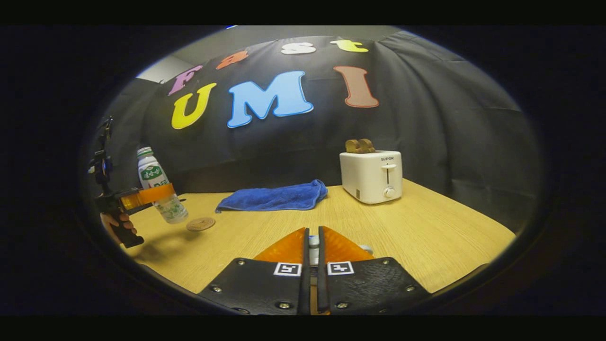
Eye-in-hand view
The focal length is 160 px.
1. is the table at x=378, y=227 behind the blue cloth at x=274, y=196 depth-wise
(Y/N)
N.
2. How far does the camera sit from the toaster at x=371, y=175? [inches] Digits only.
13.1
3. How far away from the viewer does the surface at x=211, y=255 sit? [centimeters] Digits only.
22.3
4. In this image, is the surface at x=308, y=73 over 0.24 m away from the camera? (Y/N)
Y.
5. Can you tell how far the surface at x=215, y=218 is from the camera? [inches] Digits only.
16.1
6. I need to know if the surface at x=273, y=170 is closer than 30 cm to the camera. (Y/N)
N.
